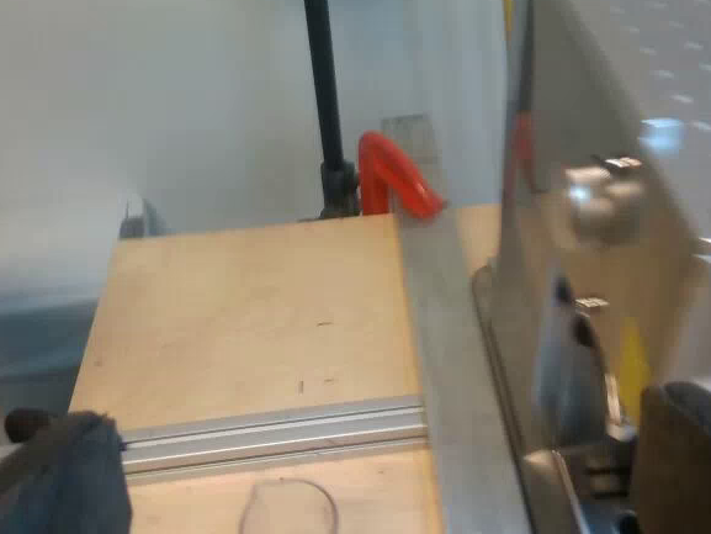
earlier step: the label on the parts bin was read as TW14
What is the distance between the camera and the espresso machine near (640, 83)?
The distance between the lens and the espresso machine near (640, 83) is 297 mm.
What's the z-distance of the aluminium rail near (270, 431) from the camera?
The depth of the aluminium rail near (270, 431) is 556 mm.
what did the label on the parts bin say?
the parts bin label said TW14.
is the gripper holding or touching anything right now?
nothing that i can see
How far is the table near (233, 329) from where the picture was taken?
The camera is separated from the table near (233, 329) by 667 mm.
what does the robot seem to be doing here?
it seems to be moving around next to a shiny metal machine, but the exact task isn't clear.
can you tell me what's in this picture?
a slightly blurry view of a pale wooden surface with metal strips, a red curved handle, a black pole and a shiny metal machine on the right.
